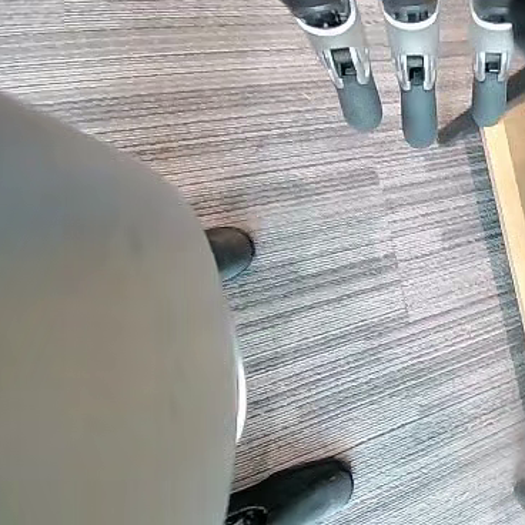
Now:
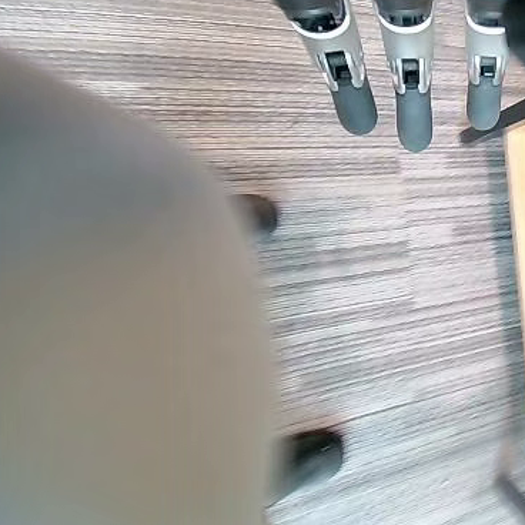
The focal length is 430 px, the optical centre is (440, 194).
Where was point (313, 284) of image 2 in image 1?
[299, 311]
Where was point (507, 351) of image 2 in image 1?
[512, 353]
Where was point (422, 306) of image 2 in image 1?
[418, 318]
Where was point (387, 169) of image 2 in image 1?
[364, 180]
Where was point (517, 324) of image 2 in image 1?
[518, 324]
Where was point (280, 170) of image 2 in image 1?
[250, 198]
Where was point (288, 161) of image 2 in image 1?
[258, 188]
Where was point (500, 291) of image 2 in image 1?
[497, 292]
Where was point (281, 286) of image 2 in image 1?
[266, 317]
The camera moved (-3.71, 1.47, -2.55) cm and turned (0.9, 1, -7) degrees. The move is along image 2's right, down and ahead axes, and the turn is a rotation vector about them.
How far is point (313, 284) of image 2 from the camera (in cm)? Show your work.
In image 1: (299, 311)
Lens distortion: small
With the camera's turn undone = (299, 311) rotated by (-0.9, -1, 7) degrees = (276, 300)
Shift in x = 276 - 313 = -37 px
Pixels from centre = 276 - 440 = -164 px
Depth = (focal length * move right - pixels from centre * move ahead) / shift = (430 * (-3.71) - (-164) * (-2.55)) / (-37) = (-1595.3 - 418.2) / (-37) = -2013.5 / (-37) = 54.4 cm
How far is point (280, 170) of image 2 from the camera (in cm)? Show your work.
In image 1: (250, 198)
Lens distortion: small
With the camera's turn undone = (250, 198) rotated by (-0.9, -1, 7) degrees = (242, 181)
Shift in x = 242 - 280 = -38 px
Pixels from centre = 242 - 440 = -198 px
Depth = (focal length * move right - pixels from centre * move ahead) / shift = (430 * (-3.71) - (-198) * (-2.55)) / (-38) = (-1595.3 - 504.9) / (-38) = -2100.2 / (-38) = 55.3 cm
